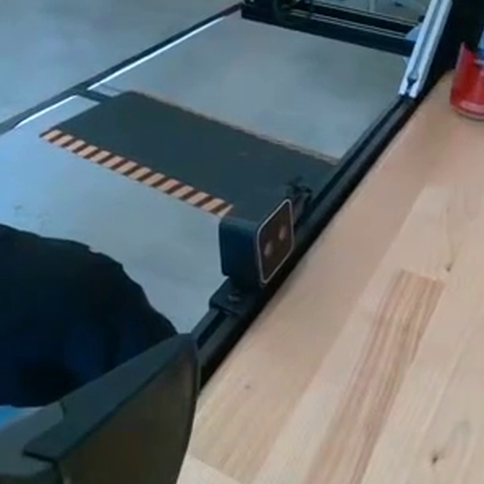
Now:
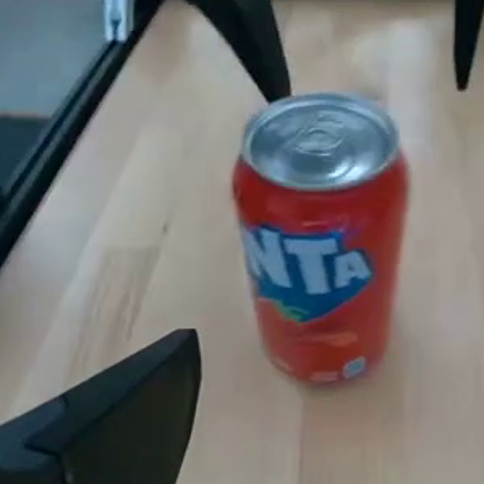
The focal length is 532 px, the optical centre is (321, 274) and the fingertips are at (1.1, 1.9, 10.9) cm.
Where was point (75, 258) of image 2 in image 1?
[370, 267]
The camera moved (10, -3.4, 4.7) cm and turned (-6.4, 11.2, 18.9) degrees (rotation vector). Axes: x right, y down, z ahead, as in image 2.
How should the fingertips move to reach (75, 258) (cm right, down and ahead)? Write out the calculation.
In image 1: (370, 267)
Lens distortion: small
With the camera's turn undone = (370, 267) rotated by (6.4, -11.2, -18.9) degrees = (253, 210)
Shift in x = 253 − 75 = 178 px
Pixels from centre = 253 − 321 = -68 px
Depth = (focal length × move right − pixels from centre × move ahead) ÷ shift = (532 × 10 − (-68) × 4.7) ÷ 178 = (5320 − (-319.6)) ÷ 178 = 5639.6 ÷ 178 = 31.7 cm
Right of the camera = (x − centre x) × depth ÷ focal length = (75 − 321) × 31.7 ÷ 532 = -14.7 cm
Down from the camera = (y − centre y) × depth ÷ focal length = (258 − 274) × 31.7 ÷ 532 = -1.0 cm
Offset = (right, down, depth) − fingertips = (-14.7, -1.0, 31.7) − (1.1, 1.9, 10.9) = (-15.8, -2.9, 20.8) cm
Between the fingers? no
